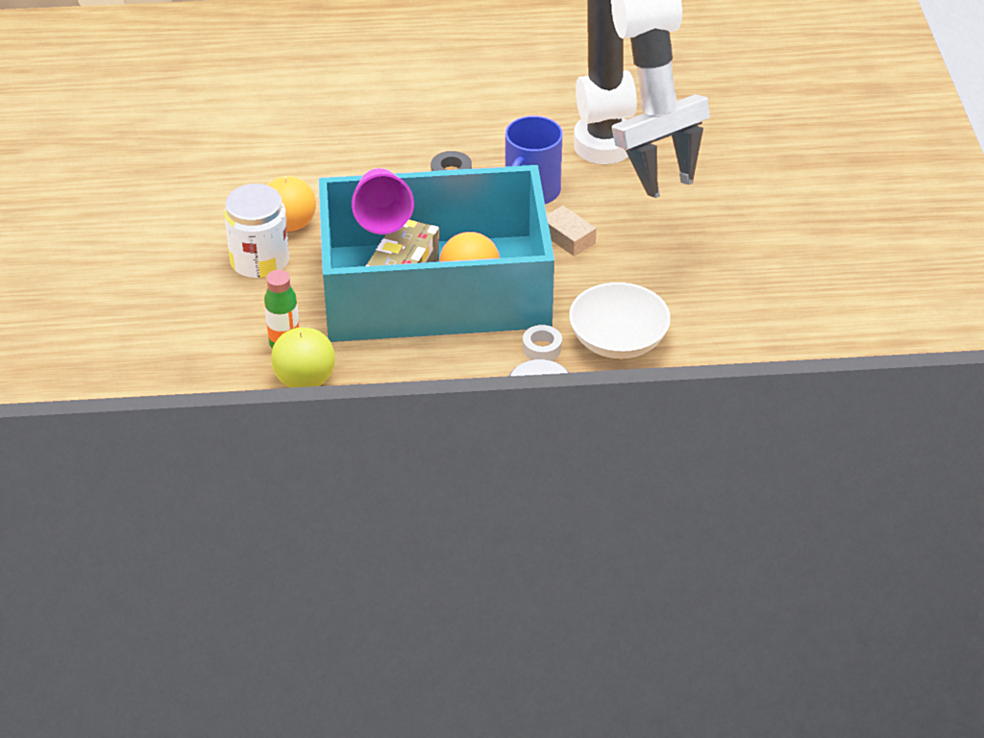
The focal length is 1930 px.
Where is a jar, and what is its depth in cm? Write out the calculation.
Pixel: (257, 231)
Edges: (251, 185), (262, 276)
Apparent size = √((262 − 251)² + (276 − 185)²) = 92 px
Real size ≈ 12.6 cm
Depth = focal length × real size ÷ apparent size = 1930 × 12.6 ÷ 92 = 264.3 cm
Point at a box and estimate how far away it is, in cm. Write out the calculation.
Pixel: (570, 231)
Edges: (547, 216), (590, 245)
Apparent size = √((590 − 547)² + (245 − 216)²) = 52 px
Real size ≈ 7.4 cm
Depth = focal length × real size ÷ apparent size = 1930 × 7.4 ÷ 52 = 274.7 cm
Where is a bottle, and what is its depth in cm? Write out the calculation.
Pixel: (280, 306)
Edges: (277, 270), (283, 333)
Apparent size = √((283 − 277)² + (333 − 270)²) = 63 px
Real size ≈ 8.7 cm
Depth = focal length × real size ÷ apparent size = 1930 × 8.7 ÷ 63 = 266.5 cm
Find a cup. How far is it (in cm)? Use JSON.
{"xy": [381, 202], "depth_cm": 262.2}
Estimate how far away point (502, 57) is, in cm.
302.8
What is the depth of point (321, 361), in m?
2.451
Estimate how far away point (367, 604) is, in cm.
224.8
